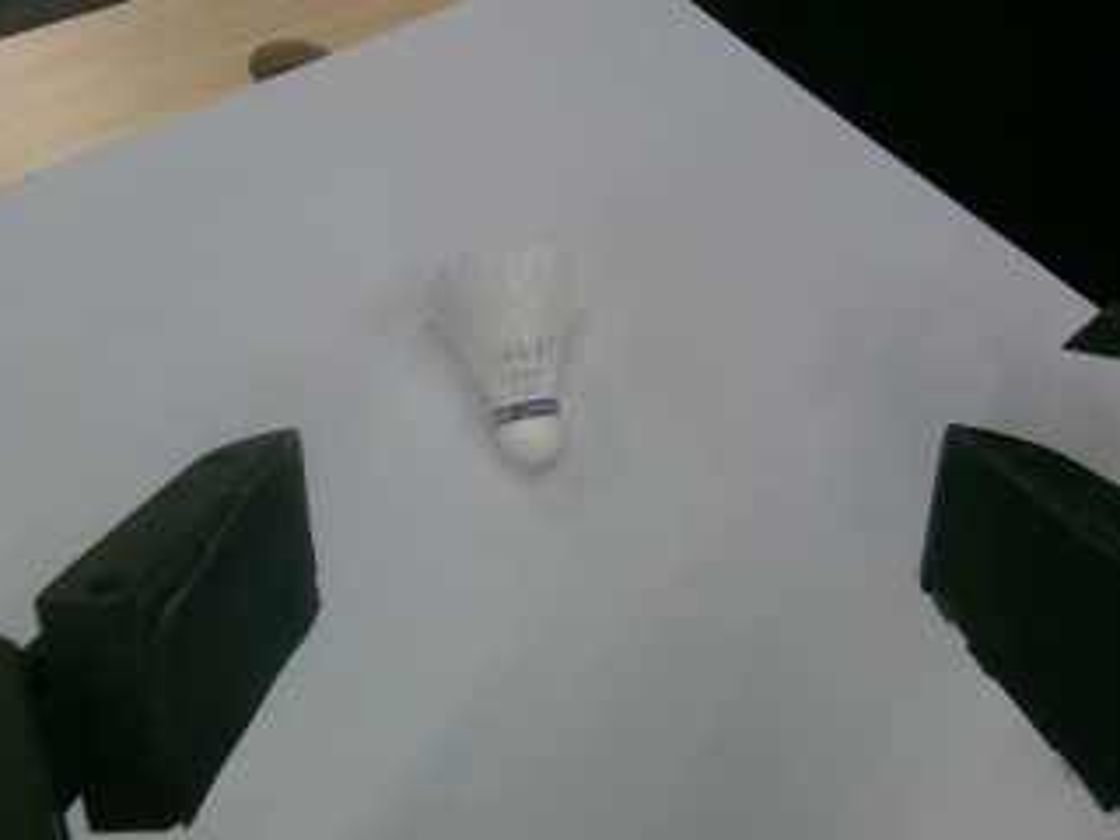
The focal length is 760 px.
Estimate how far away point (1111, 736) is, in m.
0.068
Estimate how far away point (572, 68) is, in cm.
43.2
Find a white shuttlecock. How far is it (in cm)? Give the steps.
Position in the image: (502, 288)
Edge pixels: (502, 250), (502, 449)
Size in pixels = 449 - 250 = 199 px
Physical size ~ 7.5 cm
Depth = focal length * physical size / size in pixels = 760 * 7.5 / 199 = 28.6 cm
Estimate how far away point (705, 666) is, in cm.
28.7
